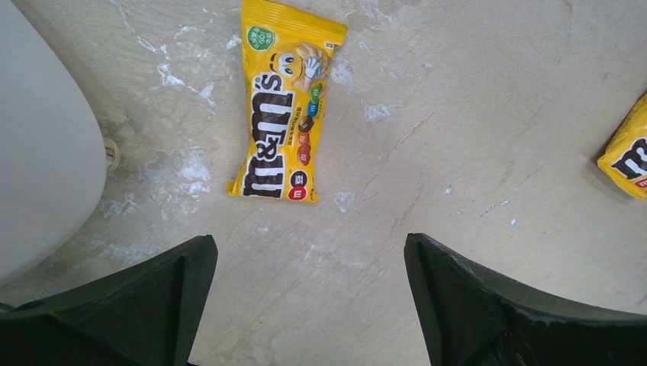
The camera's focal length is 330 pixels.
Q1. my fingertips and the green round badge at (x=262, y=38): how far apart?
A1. roughly 12.6 cm

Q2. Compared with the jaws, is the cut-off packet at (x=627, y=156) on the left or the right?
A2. right

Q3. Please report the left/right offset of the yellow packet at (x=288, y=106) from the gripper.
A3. 1.7 cm to the left

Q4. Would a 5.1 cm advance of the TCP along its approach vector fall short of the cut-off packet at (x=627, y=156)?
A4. yep

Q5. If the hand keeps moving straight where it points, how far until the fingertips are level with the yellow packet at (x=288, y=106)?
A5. roughly 9.1 cm

